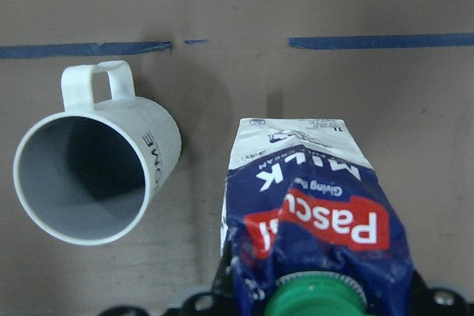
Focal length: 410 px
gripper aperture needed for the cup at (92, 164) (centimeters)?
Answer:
About 7.8 centimeters
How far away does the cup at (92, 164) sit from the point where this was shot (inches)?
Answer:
About 12.4 inches
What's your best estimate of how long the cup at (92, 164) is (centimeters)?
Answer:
About 11.5 centimeters
